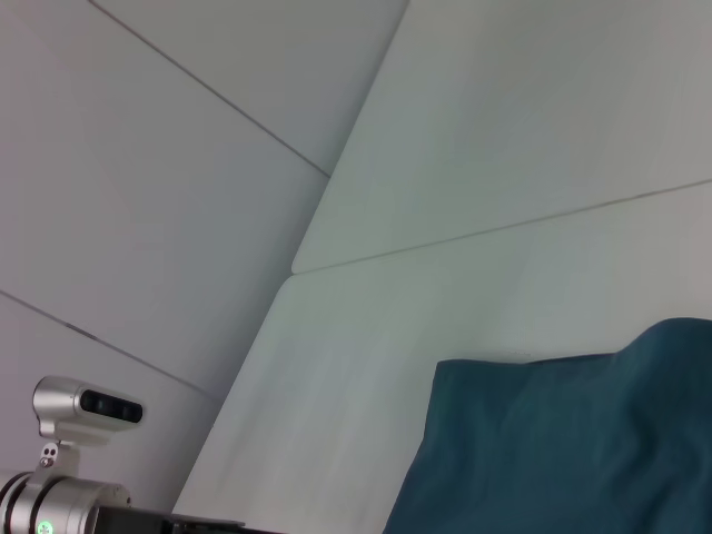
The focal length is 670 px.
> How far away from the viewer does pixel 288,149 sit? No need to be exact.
109 cm
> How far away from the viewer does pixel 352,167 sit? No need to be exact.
103 cm
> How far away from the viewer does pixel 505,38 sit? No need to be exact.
84 cm
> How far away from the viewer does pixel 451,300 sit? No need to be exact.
64 cm
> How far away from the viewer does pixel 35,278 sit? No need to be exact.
90 cm
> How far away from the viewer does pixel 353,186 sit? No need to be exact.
98 cm
